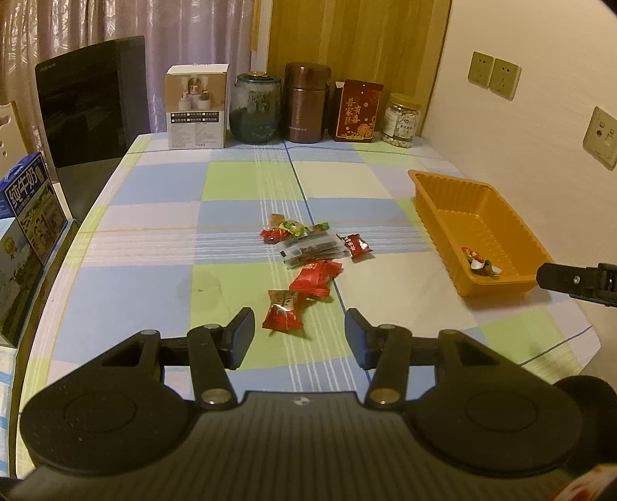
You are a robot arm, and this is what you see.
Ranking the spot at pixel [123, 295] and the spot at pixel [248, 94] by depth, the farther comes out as the spot at pixel [248, 94].
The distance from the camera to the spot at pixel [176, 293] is 0.315 m.
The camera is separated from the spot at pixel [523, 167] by 0.474 m.
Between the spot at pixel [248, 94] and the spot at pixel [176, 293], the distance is 0.463 m.
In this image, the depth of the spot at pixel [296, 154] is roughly 0.625 m.
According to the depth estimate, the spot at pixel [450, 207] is 0.509 m from the camera.
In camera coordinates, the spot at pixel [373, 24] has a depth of 0.573 m.
